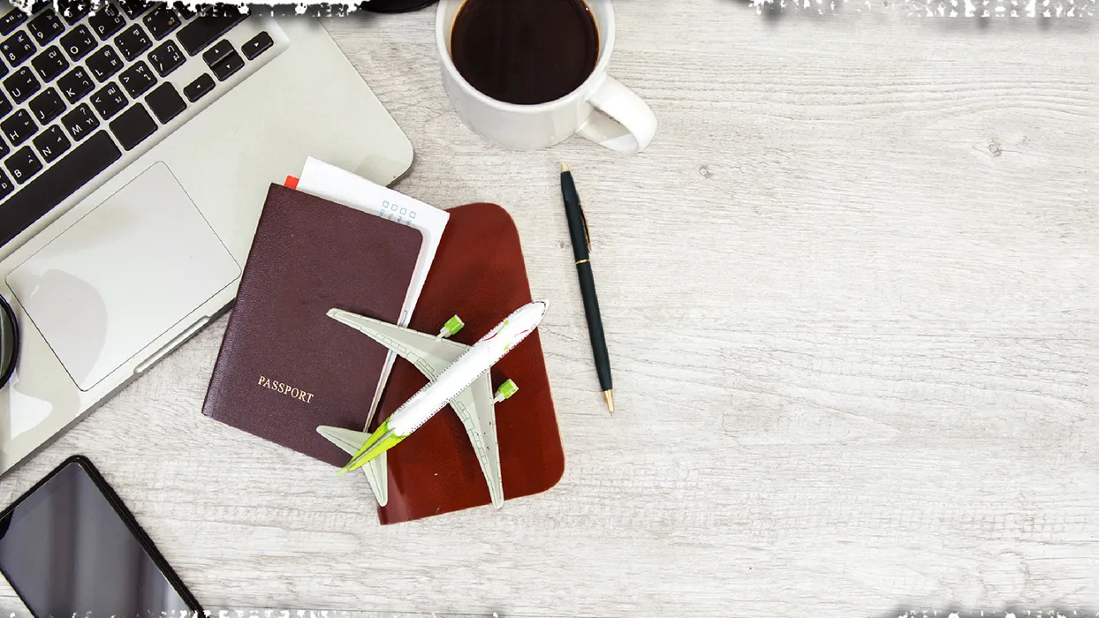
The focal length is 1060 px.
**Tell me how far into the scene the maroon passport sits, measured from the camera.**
536 millimeters.

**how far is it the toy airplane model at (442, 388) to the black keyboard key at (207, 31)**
218 millimeters.

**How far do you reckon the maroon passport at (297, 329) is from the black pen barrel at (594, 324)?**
152 millimeters.

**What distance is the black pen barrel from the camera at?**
553 millimeters.

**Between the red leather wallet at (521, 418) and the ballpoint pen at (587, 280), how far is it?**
80 millimeters.

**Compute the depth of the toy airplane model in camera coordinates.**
511 millimeters.

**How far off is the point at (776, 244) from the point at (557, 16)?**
167 millimeters.

